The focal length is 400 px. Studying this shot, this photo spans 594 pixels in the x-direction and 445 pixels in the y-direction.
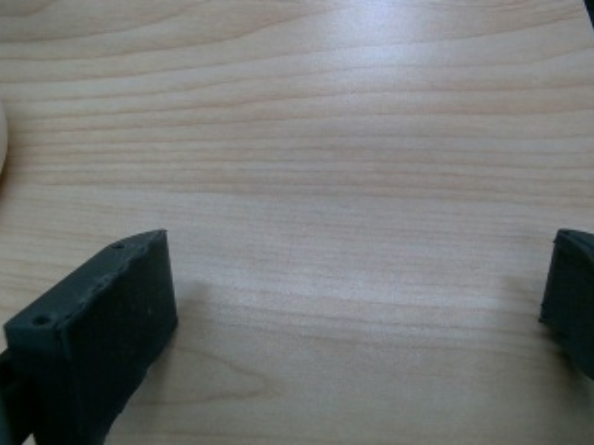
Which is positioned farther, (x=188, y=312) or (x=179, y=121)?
(x=179, y=121)

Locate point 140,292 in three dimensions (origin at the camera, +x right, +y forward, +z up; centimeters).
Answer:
(-2.8, 7.4, -1.2)

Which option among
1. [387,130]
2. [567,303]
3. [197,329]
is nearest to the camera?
[567,303]

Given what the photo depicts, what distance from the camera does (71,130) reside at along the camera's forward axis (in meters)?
0.129

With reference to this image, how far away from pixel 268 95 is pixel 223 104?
15 mm

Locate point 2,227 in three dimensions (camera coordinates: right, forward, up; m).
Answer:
(-0.080, 0.115, -0.001)

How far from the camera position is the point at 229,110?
0.129 m

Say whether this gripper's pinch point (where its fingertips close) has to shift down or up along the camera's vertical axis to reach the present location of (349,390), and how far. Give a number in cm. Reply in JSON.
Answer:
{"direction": "down", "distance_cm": 3.1}

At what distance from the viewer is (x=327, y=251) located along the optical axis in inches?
4.14

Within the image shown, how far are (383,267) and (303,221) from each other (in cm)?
2.5

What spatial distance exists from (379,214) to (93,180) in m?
0.082

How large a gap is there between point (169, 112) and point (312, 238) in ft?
0.209

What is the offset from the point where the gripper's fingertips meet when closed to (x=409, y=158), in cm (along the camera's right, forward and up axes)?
(1.7, 0.5, 2.5)

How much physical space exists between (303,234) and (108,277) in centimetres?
5.2

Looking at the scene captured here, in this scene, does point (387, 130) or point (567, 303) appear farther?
point (387, 130)

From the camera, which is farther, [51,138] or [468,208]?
[51,138]

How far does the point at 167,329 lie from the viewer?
0.093 m

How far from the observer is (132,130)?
128 millimetres

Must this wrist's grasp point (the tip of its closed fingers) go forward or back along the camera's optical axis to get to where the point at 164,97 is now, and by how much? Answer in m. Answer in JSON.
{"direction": "forward", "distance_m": 0.022}

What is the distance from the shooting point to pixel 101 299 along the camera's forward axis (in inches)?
2.50

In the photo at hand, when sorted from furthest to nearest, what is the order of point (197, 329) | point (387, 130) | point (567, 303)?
point (387, 130) > point (197, 329) > point (567, 303)

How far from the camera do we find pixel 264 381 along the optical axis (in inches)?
3.61

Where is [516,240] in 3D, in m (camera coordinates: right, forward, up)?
(0.058, 0.103, -0.005)

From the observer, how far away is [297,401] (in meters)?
0.089

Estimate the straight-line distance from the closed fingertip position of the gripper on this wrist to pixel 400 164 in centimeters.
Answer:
2.8

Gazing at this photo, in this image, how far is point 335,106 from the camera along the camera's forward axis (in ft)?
0.418

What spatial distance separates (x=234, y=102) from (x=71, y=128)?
0.051m
